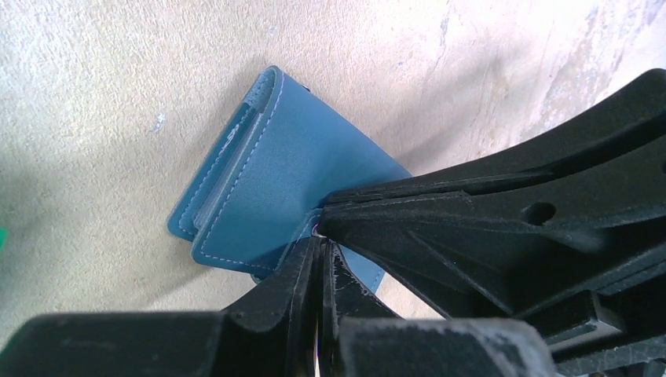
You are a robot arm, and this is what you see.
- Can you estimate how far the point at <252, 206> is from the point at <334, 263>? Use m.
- about 0.039m
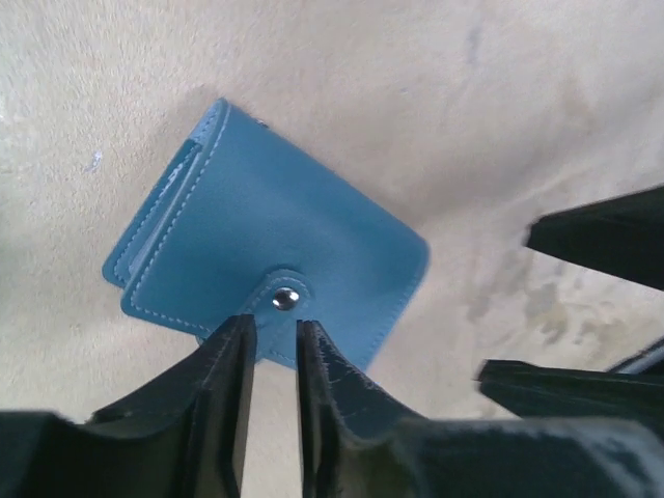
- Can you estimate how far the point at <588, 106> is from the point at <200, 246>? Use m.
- about 0.196m
